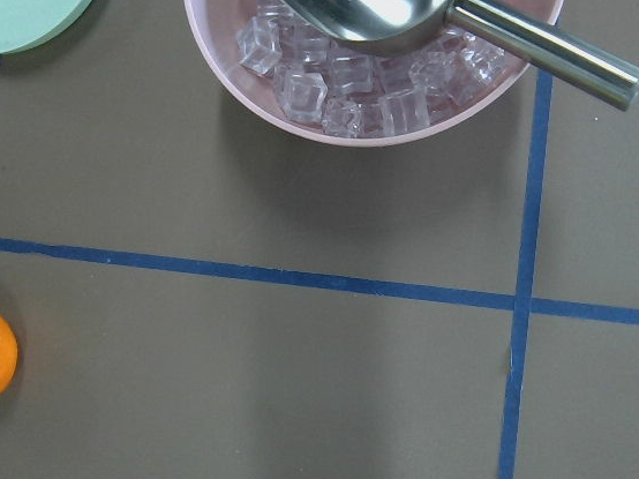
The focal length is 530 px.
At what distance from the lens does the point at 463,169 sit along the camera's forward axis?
35.4 cm

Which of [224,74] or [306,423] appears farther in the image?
[306,423]

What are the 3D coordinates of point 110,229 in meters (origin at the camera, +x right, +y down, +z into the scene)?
(-0.152, -0.008, 0.389)

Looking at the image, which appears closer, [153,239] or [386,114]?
[386,114]

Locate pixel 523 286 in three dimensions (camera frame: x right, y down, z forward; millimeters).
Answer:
(133, 31, 346)

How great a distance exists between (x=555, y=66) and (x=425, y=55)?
83 millimetres

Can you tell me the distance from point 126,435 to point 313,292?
169mm

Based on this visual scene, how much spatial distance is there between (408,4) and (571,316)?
22.0 cm

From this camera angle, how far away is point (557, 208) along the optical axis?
0.345 meters

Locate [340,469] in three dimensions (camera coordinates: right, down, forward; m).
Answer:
(0.014, 0.155, 0.360)

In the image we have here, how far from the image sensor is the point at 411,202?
0.358 metres

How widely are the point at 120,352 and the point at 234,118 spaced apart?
18.6cm

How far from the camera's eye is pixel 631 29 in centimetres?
34.1

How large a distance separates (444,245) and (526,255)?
5.3 cm

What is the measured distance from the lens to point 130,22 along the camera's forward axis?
1.284 ft

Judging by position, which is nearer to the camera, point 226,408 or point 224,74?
point 224,74

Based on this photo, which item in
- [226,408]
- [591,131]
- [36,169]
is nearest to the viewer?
[591,131]

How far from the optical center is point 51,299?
0.394 meters

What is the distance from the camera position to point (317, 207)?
367 mm

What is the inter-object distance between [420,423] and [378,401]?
0.031m

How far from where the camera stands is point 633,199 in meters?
0.338

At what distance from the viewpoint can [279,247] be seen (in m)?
0.370

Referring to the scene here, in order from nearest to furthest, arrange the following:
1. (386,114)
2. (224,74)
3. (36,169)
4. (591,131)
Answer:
1. (224,74)
2. (386,114)
3. (591,131)
4. (36,169)
